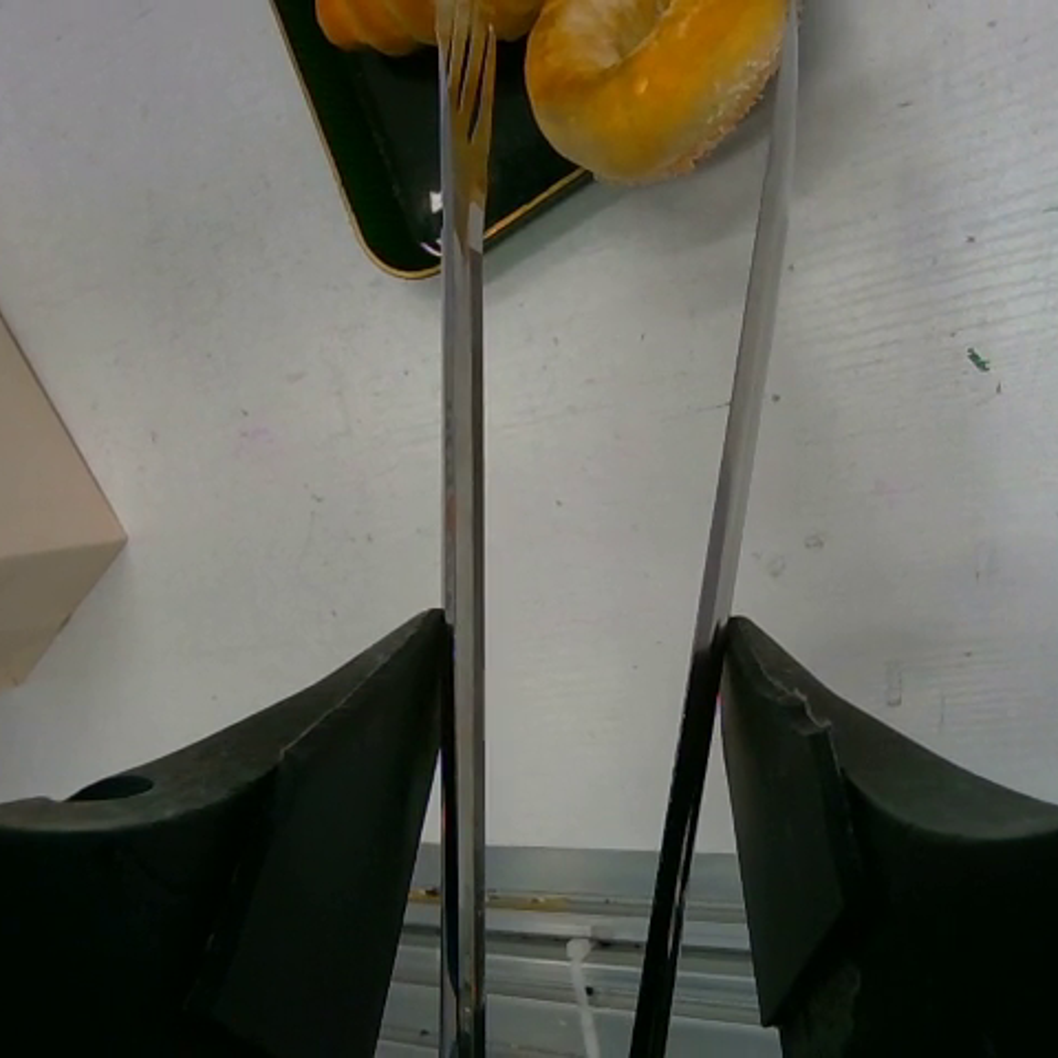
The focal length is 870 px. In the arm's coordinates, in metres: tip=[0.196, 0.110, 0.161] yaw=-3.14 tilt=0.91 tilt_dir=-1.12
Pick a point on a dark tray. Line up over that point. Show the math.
Dark tray: at (371, 100)
Going straight down, the gripper lands at: (821, 555)
Gap right in the picture ≈ -0.181 m
Gap up in the picture ≈ 0.170 m
Picture right, in the arm's axes = (cos(yaw), sin(yaw)) = (cos(-3.14), sin(-3.14)) = (-1.000, -0.002)
Picture up, in the arm's axes = (-sin(yaw), cos(yaw)) = (0.002, -1.000)
Move = gap right * picture right + gap up * picture up = -0.181 * (-1.000, -0.002) + 0.170 * (0.002, -1.000) = (0.181, -0.170) m
Target = tip + move = (0.196, 0.110) + (0.181, -0.170) = (0.377, -0.060) m
Length of the move = sqrt(0.181^2 + (-0.170)^2) = 0.248 m
Already lined up (within 0.02 m)? 0.248 >= 0.02, so no
